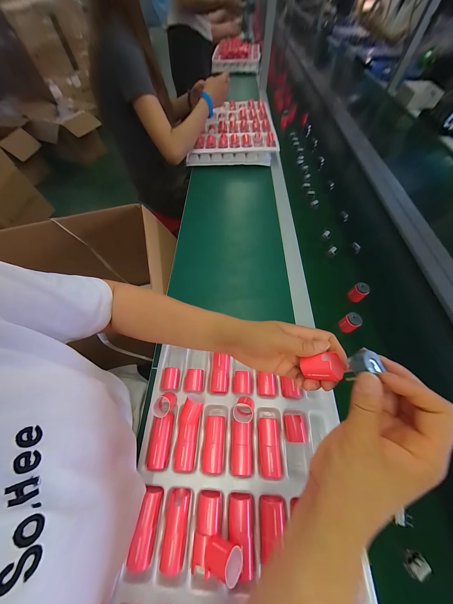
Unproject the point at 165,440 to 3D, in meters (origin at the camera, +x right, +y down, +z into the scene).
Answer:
(-0.097, 0.221, 0.308)

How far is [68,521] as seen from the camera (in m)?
0.149

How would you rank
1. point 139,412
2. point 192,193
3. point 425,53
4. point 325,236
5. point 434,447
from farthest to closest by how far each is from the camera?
point 425,53, point 192,193, point 325,236, point 139,412, point 434,447

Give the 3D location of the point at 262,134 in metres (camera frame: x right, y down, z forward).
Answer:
(0.135, -0.620, 0.712)

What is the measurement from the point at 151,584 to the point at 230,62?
2.194 meters

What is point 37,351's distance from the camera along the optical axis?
19.8 centimetres

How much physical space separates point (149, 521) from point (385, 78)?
6.694ft

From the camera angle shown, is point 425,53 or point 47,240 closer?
point 47,240

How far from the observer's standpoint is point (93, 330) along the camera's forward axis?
0.286 meters

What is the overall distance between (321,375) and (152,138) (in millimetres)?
862

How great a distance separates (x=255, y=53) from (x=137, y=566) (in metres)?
2.214

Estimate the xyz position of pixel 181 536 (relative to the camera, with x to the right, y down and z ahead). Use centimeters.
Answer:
(-6.0, 31.4, 25.8)

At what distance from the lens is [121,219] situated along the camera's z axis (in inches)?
21.30

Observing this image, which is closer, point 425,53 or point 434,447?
point 434,447

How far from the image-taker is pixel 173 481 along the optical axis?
28.8 cm

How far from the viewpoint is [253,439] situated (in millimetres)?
310

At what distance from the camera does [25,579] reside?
0.124m

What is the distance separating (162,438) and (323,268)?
0.532m

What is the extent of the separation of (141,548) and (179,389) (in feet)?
0.626

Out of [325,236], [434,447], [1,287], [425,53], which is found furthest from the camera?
[425,53]

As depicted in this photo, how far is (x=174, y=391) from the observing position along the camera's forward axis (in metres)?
0.343

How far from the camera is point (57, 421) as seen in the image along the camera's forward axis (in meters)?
0.171
